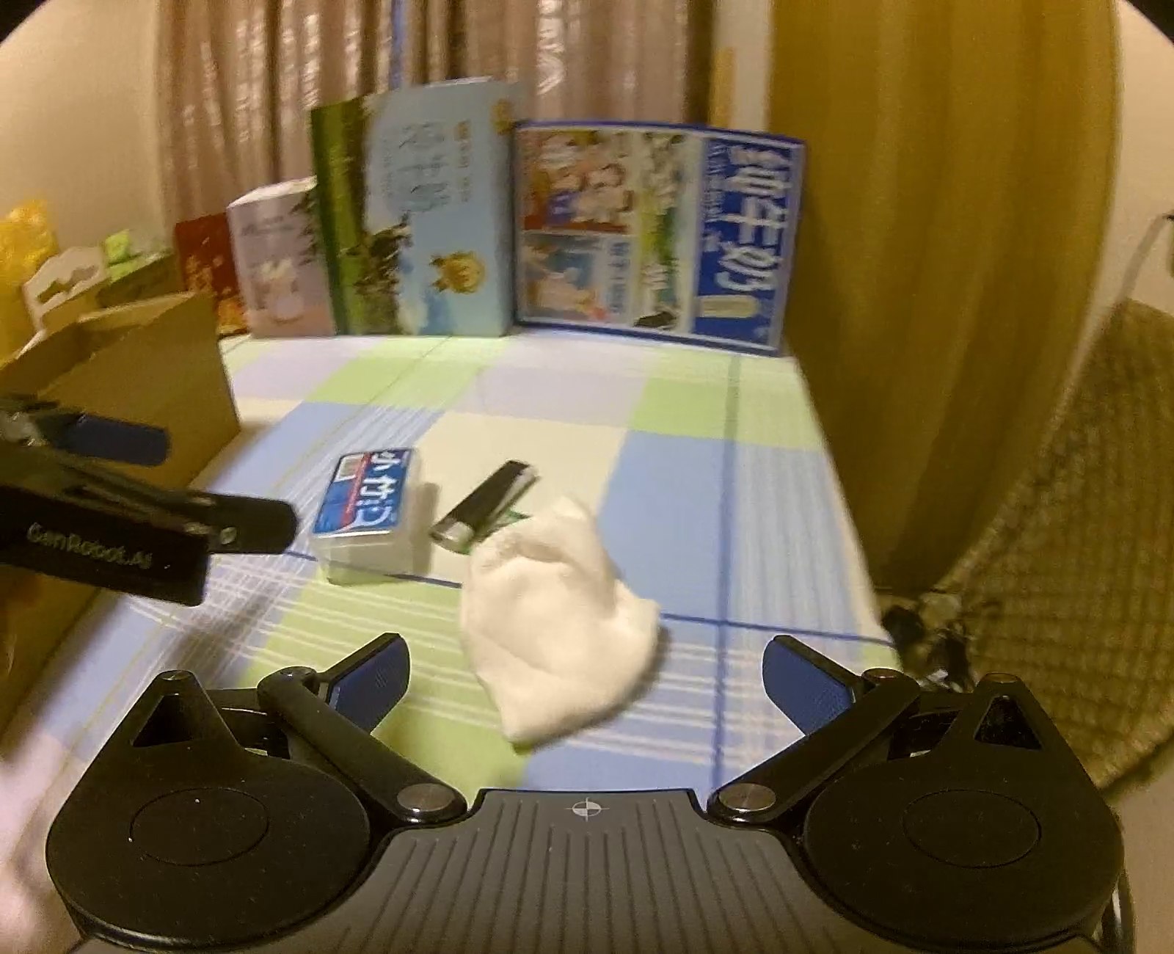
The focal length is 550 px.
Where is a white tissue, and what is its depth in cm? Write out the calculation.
Location: (560, 641)
Edges: (506, 527), (603, 713)
Size in pixels = sqrt((603 - 506)^2 + (713 - 527)^2) = 210 px
Real size ≈ 9.0 cm
Distance = focal length * real size / size in pixels = 550 * 9.0 / 210 = 23.6 cm
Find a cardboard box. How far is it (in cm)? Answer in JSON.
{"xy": [144, 362], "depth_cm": 27.9}
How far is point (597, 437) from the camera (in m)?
0.397
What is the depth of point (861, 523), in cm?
75.2
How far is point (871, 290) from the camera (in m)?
0.554
